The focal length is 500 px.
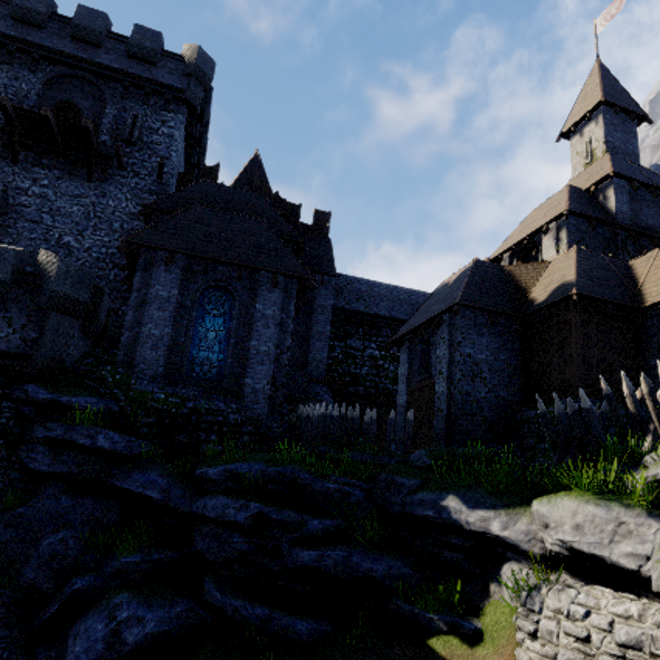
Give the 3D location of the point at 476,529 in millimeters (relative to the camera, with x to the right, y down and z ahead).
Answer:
(3272, 4399, 10555)

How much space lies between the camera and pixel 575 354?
16.5 meters

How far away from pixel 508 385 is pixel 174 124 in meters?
21.7

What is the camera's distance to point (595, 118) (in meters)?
30.6

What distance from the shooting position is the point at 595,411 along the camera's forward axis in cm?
1231

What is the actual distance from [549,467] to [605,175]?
724 inches

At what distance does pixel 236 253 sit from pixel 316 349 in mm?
8005

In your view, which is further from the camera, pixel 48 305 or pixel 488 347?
pixel 488 347

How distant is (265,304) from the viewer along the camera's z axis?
20066 mm

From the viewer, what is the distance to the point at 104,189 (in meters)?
25.6

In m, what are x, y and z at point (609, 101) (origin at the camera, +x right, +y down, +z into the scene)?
(17.69, -14.39, 29.79)

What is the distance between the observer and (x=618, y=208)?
23.8 m

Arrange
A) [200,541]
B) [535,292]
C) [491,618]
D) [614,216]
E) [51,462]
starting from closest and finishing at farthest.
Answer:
[491,618]
[200,541]
[51,462]
[535,292]
[614,216]

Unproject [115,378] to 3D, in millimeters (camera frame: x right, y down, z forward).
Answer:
(-7146, 1671, 17696)

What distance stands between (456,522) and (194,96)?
25883 millimetres

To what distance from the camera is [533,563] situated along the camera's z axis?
9.66m

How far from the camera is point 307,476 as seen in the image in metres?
13.9

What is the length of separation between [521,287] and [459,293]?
3.72 m

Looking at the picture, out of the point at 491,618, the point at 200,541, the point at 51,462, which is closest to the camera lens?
the point at 491,618

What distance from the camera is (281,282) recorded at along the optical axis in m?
20.5

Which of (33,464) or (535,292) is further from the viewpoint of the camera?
(535,292)

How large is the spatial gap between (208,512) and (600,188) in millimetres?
24296
